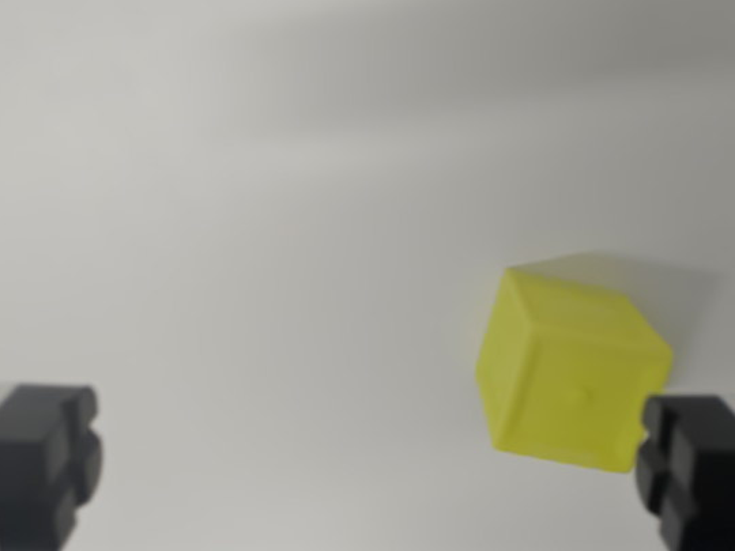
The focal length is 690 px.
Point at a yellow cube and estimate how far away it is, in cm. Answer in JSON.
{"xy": [572, 363], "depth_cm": 24.8}
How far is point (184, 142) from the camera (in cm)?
28.1
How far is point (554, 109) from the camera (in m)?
0.274
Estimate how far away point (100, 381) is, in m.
0.316
